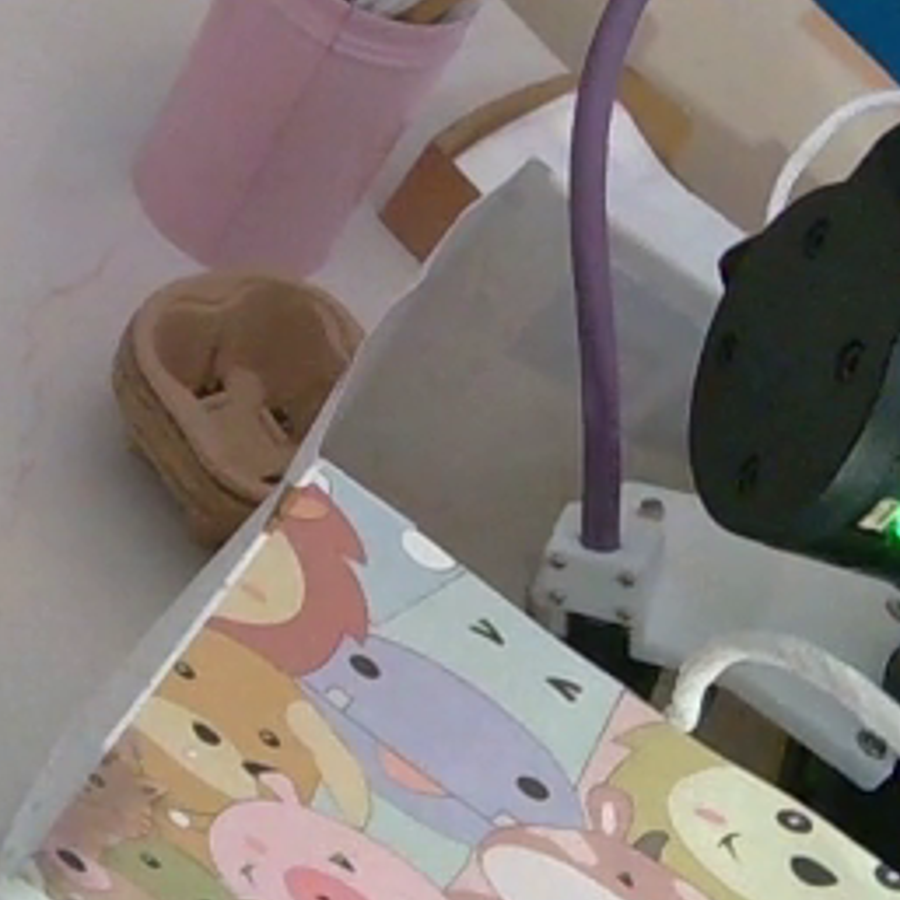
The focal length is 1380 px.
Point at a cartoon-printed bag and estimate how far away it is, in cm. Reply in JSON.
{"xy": [369, 873], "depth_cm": 27.3}
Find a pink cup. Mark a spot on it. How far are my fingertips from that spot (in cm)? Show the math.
Where the fingertips would meet: pixel (298, 821), depth: about 9.4 cm
Pink cup: pixel (299, 85), depth: about 56.8 cm
Ahead = object depth - fingertip depth = 56.8 - 9.4 = 47.4 cm
Right of the fingertips: about 0.8 cm
Down from the fingertips: about -12.7 cm
Straight-line distance = sqrt(ahead^2 + right^2 + down^2) = sqrt(47.4^2 + 0.8^2 + (-12.7)^2) = 49.1 cm
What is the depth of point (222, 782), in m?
0.273
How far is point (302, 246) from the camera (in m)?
0.644
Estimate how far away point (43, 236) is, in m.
0.610
